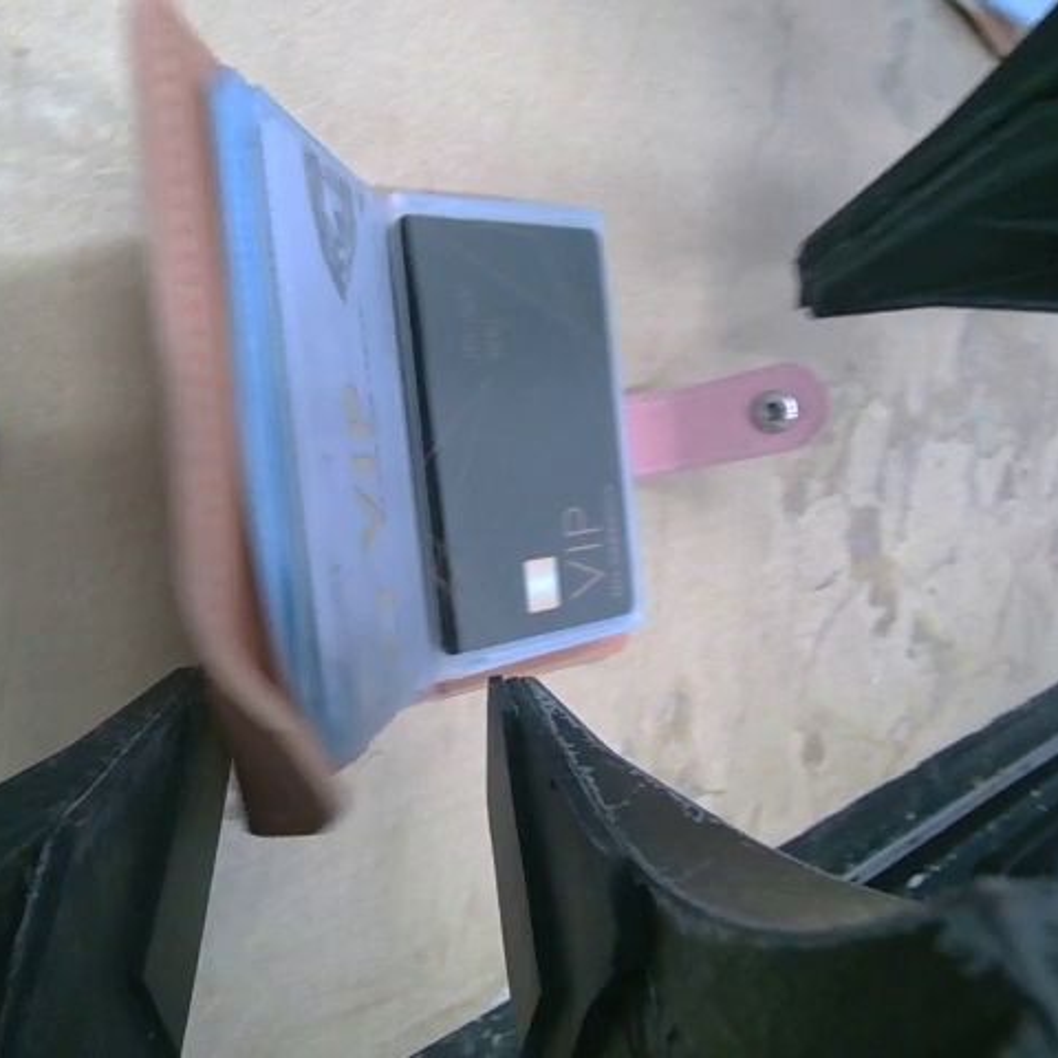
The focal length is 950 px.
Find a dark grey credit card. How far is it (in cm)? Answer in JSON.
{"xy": [505, 285], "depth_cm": 19.2}
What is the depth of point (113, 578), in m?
0.161
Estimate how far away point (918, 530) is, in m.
0.348
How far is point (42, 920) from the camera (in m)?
0.071
